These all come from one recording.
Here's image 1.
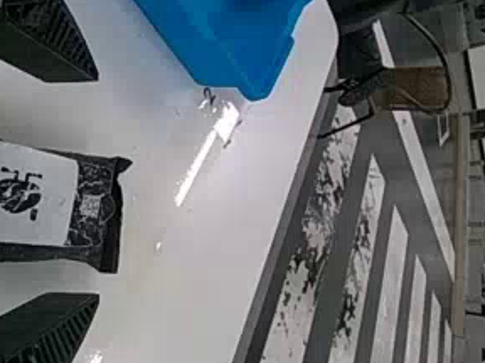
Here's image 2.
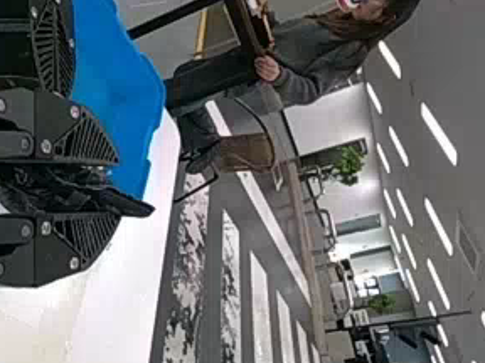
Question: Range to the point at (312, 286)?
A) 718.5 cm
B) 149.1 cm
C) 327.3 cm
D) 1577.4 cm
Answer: A)

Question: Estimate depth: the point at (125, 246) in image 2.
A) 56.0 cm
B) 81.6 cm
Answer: A)

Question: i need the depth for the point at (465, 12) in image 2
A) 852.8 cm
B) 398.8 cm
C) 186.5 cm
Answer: B)

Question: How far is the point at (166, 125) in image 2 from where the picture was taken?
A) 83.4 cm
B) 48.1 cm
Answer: A)

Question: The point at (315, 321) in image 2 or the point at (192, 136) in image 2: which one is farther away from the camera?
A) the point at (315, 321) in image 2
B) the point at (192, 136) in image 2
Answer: A)

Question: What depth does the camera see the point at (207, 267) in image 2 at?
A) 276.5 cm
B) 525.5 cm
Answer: A)

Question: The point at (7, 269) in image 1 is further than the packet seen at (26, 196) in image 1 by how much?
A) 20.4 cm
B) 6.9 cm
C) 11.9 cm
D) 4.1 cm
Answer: D)

